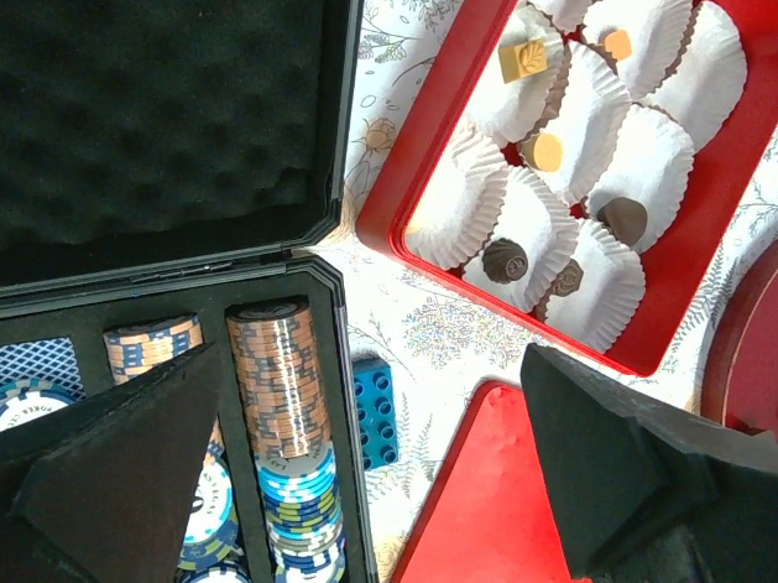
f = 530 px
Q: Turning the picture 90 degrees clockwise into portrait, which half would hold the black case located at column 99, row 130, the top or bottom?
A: top
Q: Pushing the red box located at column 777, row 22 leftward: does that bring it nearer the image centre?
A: yes
